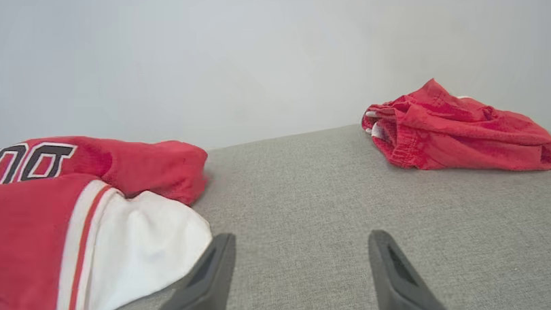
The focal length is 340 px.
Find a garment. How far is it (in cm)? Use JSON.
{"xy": [435, 130], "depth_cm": 28.5}
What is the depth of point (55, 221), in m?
0.214
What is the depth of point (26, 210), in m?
0.213
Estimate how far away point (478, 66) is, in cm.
59.1
